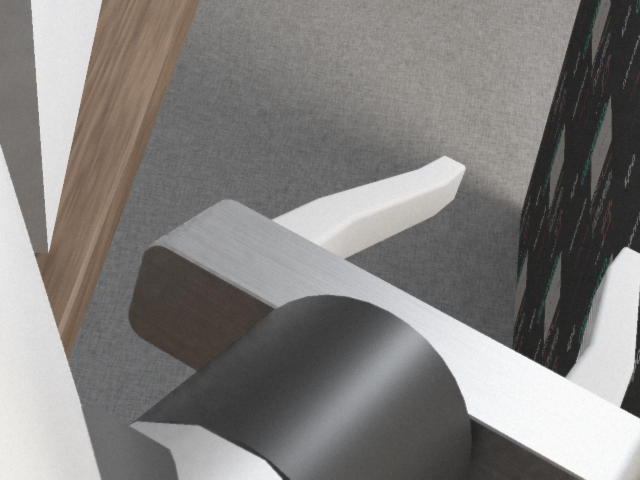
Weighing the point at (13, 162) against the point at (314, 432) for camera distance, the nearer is the point at (314, 432).
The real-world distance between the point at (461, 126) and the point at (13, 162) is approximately 120.6 cm.
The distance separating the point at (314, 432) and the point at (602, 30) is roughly 99.3 cm.
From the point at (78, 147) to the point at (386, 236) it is 27.0 cm.
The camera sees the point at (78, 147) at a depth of 66.9 cm.
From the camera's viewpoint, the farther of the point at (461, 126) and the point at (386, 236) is the point at (461, 126).
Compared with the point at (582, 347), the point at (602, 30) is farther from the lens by 80.3 cm.
